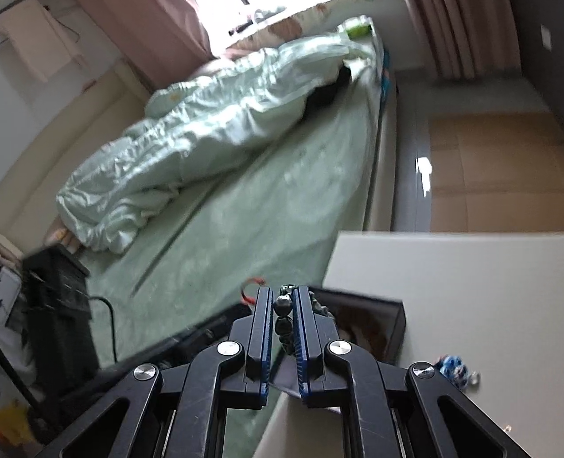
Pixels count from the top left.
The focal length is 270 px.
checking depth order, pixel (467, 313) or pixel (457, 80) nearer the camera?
pixel (467, 313)
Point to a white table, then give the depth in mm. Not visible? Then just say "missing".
(497, 298), 217 millimetres
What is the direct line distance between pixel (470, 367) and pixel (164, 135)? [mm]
1187
